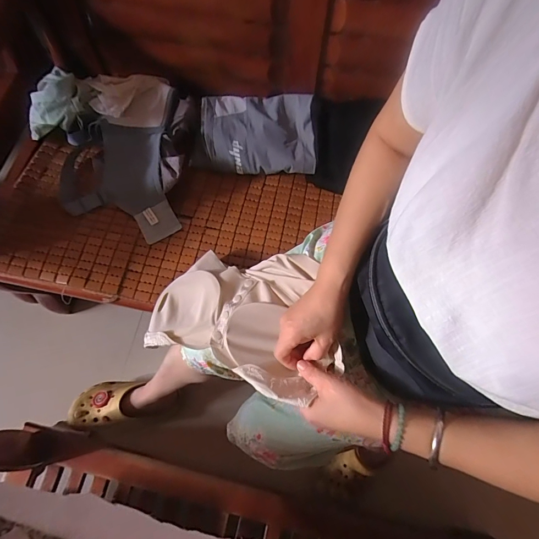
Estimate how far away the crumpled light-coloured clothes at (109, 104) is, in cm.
67.4
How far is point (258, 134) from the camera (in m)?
0.68
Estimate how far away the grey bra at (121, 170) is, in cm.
65.4
